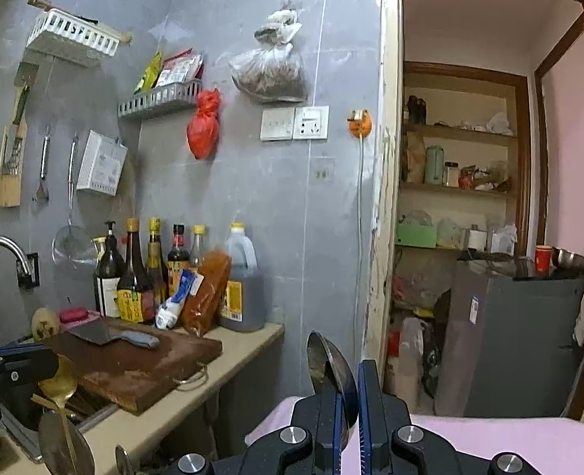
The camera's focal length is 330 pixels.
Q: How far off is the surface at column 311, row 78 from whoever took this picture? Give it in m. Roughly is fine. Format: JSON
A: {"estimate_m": 0.76}
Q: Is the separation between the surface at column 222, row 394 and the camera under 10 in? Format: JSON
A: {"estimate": false}
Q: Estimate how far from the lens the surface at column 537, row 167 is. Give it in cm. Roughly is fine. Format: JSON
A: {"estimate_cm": 150}
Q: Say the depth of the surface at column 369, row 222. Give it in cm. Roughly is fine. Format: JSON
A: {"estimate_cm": 74}
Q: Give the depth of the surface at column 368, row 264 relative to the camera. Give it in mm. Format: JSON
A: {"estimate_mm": 746}
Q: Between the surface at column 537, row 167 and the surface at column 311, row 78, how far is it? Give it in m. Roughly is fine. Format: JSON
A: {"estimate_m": 1.56}
